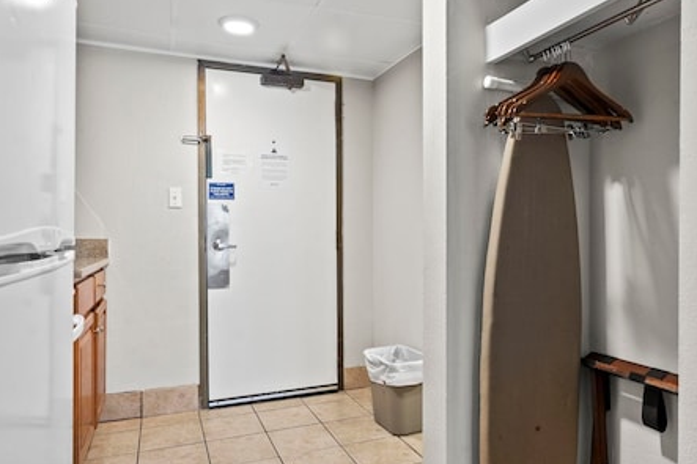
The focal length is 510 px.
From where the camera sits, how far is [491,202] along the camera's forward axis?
1615 millimetres

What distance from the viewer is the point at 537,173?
1.57m

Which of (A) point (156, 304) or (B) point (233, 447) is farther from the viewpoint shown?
(A) point (156, 304)

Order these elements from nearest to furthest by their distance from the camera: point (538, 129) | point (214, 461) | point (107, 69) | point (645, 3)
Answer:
point (645, 3), point (538, 129), point (214, 461), point (107, 69)

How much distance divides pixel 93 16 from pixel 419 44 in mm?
1736

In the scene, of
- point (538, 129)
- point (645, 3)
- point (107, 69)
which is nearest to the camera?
point (645, 3)

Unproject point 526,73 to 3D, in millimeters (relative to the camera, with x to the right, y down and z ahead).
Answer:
(593, -530, 1670)

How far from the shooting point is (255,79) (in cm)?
328

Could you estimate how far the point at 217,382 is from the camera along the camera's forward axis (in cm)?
321

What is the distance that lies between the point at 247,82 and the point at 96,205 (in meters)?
1.18

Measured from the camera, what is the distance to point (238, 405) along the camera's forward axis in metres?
3.23

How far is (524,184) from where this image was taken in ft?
5.09

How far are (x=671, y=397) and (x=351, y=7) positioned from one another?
2.05m

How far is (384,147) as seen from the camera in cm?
341

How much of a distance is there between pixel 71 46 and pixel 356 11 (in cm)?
159

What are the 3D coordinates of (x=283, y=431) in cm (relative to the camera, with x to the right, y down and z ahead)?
(-35, 109, 279)

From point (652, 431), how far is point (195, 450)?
2043 millimetres

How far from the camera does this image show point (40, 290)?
0.91m

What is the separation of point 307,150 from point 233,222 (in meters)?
0.69

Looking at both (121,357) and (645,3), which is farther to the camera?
(121,357)

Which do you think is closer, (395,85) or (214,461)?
(214,461)

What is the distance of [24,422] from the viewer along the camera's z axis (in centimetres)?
84

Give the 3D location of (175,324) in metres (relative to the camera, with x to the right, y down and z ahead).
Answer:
(-1.06, 0.57, 3.13)
